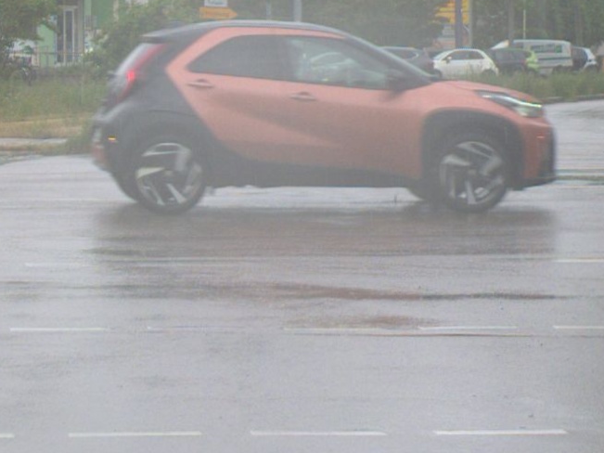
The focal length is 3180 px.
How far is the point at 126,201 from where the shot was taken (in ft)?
82.1

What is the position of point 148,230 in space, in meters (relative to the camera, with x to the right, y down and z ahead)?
(-1.14, 0.03, 23.61)

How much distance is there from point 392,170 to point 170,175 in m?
1.81

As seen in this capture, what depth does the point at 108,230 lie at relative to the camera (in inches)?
929

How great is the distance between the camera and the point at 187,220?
24.5m

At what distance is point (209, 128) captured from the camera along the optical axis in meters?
25.2

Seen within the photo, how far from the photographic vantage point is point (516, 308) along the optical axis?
57.2ft

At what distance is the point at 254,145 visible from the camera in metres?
25.2

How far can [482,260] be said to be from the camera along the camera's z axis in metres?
20.8

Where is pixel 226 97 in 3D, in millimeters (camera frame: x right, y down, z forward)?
(-592, -1013, 25198)

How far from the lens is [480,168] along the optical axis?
25.5 meters

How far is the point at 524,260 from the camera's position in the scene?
21.0 m

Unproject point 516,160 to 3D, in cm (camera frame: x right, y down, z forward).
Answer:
(172, -53, 2562)
